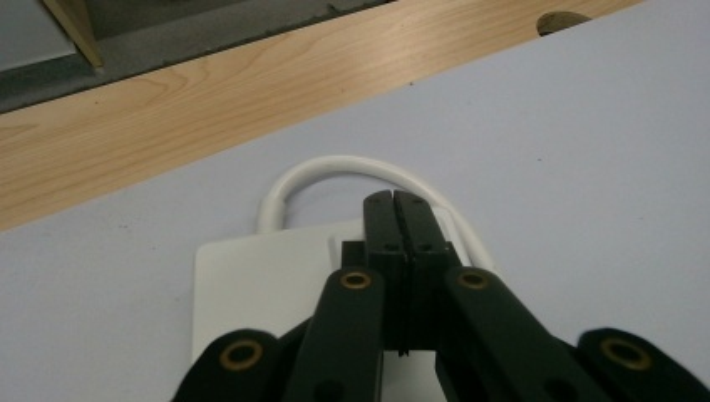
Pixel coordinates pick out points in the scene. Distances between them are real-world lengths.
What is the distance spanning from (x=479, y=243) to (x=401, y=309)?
2.66 inches

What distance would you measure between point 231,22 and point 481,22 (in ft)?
4.009

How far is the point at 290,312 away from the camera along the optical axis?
104 mm

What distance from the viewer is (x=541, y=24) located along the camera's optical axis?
253mm

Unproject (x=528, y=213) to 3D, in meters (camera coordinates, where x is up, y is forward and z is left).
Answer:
(-0.005, 0.152, -0.073)

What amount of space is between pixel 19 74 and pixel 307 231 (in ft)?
4.439

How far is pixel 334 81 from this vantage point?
219 millimetres

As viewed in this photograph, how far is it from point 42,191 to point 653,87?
318 millimetres

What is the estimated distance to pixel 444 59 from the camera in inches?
9.11

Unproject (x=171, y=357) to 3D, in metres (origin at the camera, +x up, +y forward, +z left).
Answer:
(-0.053, 0.122, 0.062)

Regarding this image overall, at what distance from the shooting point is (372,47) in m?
0.235

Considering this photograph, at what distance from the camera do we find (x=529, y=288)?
135 millimetres

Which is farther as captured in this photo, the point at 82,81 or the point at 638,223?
the point at 82,81

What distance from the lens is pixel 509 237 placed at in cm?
14.6

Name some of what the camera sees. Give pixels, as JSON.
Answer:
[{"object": "white cable", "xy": [335, 164]}]

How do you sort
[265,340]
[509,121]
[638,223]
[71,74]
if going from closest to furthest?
1. [265,340]
2. [638,223]
3. [509,121]
4. [71,74]

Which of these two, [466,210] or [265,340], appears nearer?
[265,340]

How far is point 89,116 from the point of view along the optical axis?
0.658ft
